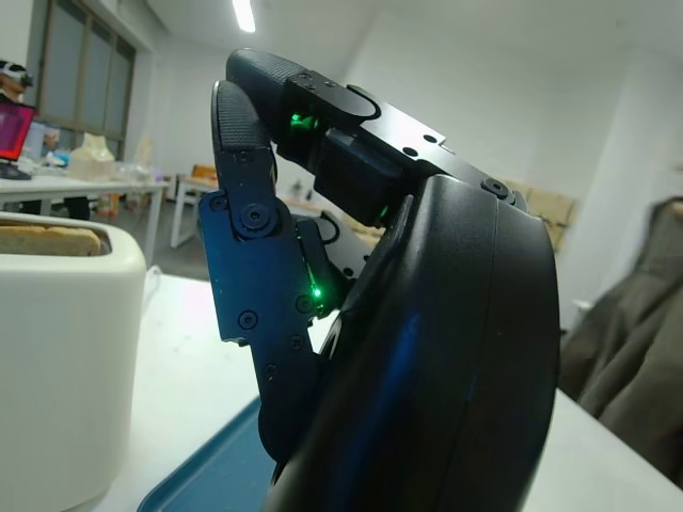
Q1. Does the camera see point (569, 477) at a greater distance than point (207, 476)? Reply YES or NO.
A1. YES

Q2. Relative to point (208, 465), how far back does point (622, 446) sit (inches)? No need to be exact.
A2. 7 inches

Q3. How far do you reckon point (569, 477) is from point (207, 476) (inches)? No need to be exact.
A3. 15 inches

